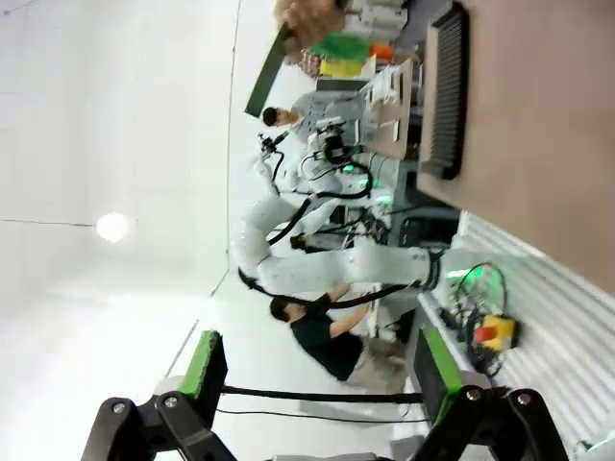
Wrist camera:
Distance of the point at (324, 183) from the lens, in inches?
Around 45.5 in.
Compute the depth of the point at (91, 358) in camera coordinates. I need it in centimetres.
It's roughly 309.8 cm from the lens.
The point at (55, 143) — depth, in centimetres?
Looks like 440.3 cm.
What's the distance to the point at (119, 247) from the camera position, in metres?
Its depth is about 5.474 m.
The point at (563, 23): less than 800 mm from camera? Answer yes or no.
yes
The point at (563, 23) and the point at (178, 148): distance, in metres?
Straight line: 5.319 m.
